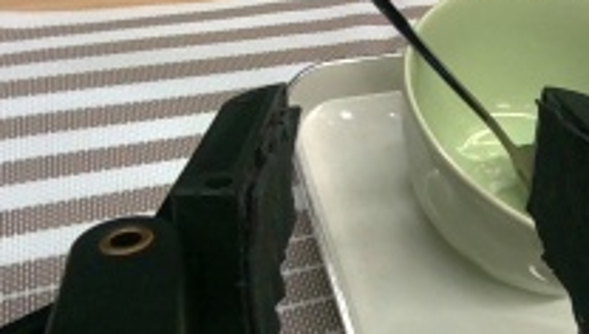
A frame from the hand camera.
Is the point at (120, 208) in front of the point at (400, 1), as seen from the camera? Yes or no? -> Yes
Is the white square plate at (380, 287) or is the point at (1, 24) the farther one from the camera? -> The point at (1, 24)
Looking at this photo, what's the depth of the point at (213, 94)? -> 27.5 cm
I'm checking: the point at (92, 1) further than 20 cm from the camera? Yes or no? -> Yes
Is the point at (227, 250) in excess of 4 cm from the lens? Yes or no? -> Yes
